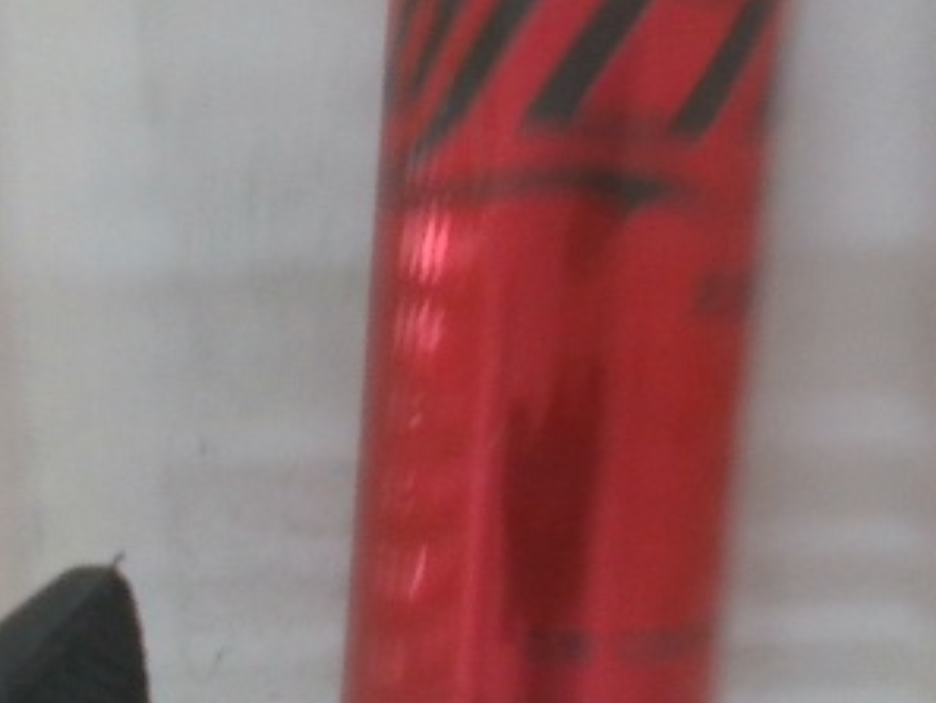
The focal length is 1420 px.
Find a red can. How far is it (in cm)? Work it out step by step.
Location: (562, 332)
Edge pixels: (375, 266), (750, 292)
Span in the image = √((750 − 375)² + (292 − 266)²) = 376 px
Real span ≈ 5.1 cm
Distance from the camera = focal length × real span / span in the image = 1420 × 5.1 / 376 = 19.3 cm
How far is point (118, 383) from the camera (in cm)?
22.9
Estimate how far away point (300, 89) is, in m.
0.223
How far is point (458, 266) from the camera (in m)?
0.183
